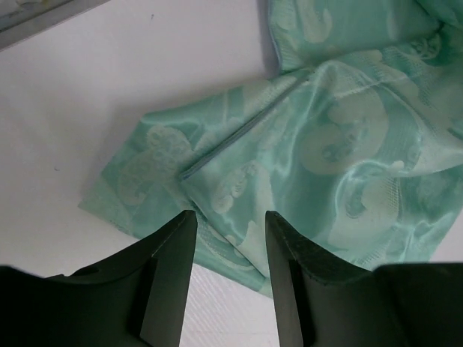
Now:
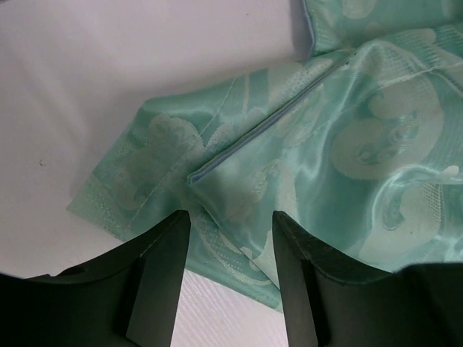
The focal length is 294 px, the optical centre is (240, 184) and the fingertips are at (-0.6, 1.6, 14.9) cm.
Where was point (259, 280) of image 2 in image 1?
[243, 266]
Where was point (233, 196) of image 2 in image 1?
[218, 191]
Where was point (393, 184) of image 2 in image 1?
[352, 178]
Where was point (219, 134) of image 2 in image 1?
[204, 140]
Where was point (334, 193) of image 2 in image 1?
[304, 188]
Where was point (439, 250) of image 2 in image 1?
[399, 237]
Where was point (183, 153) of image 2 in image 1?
[175, 156]
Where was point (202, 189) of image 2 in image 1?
[192, 185]
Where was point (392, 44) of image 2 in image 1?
[344, 63]
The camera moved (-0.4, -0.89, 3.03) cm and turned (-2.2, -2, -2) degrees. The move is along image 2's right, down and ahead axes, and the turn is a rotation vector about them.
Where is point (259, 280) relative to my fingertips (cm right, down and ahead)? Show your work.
In image 1: (243, 266)
Lens distortion: small
Without the rotation = (243, 266) rotated by (2.2, 2, 2) degrees = (251, 254)
Shift in y = 254 − 280 = -26 px
Pixels from centre = 254 − 184 = 70 px
Depth = (focal length × move down − pixels from centre × move ahead) / shift = (294 × (-0.89) − 70 × 3.03) / (-26) = (-261.66 − 212.1) / (-26) = -473.76 / (-26) = 18.2 cm
Right of the camera = (x − centre x) × depth / focal length = (259 − 240) × 18.2 / 294 = 1.2 cm
Down from the camera = (y − centre y) × depth / focal length = (280 − 184) × 18.2 / 294 = 5.9 cm
From the fingertips = (right, down, depth) − fingertips = (1.2, 5.9, 18.2) − (-0.6, 1.6, 14.9) = (1.8, 4.3, 3.3) cm
Between the fingers? no
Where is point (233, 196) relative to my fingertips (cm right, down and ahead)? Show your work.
In image 1: (218, 191)
Lens distortion: small
Without the rotation = (218, 191) rotated by (2.2, 2, 2) degrees = (228, 179)
Shift in y = 179 − 196 = -17 px
Pixels from centre = 179 − 184 = -5 px
Depth = (focal length × move down − pixels from centre × move ahead) / shift = (294 × (-0.89) − (-5) × 3.03) / (-17) = (-261.66 − (-15.15)) / (-17) = -246.51 / (-17) = 14.5 cm
Right of the camera = (x − centre x) × depth / focal length = (233 − 240) × 14.5 / 294 = -0.3 cm
Down from the camera = (y − centre y) × depth / focal length = (196 − 184) × 14.5 / 294 = 0.6 cm
From the fingertips = (right, down, depth) − fingertips = (-0.3, 0.6, 14.5) − (-0.6, 1.6, 14.9) = (0.3, -1.0, -0.4) cm
Between the fingers? yes
